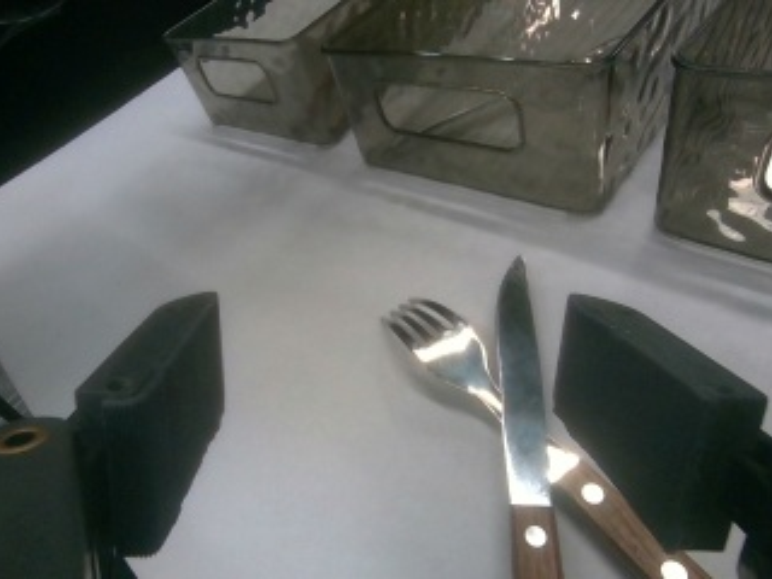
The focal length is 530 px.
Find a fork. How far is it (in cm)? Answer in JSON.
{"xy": [437, 334], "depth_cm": 21.2}
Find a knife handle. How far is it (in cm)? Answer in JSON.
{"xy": [536, 536], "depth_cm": 15.3}
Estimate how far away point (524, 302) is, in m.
0.210
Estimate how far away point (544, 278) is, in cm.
23.0
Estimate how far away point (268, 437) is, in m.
0.219
